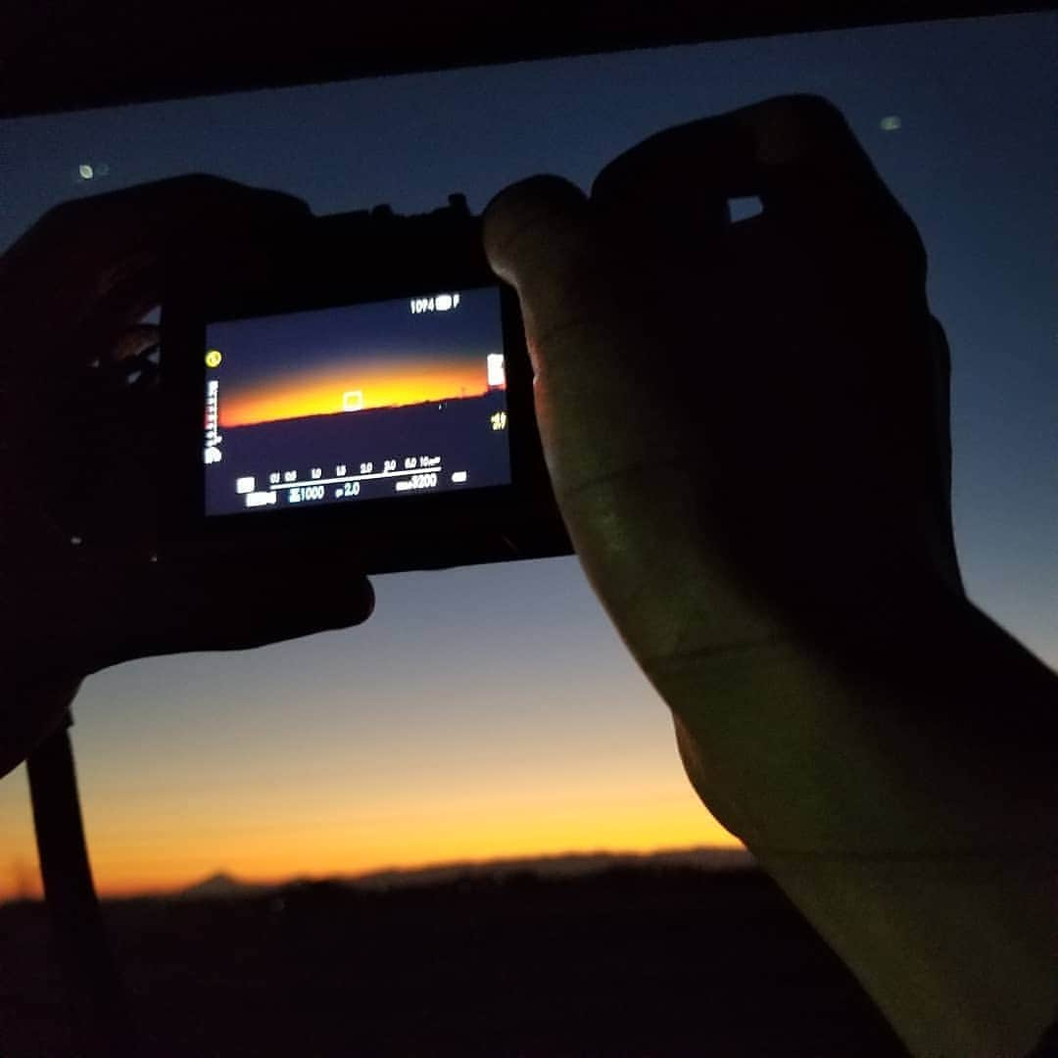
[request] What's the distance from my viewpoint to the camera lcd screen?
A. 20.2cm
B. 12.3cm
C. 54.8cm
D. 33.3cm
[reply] D.
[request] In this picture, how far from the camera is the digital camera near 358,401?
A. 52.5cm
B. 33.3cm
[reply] B.
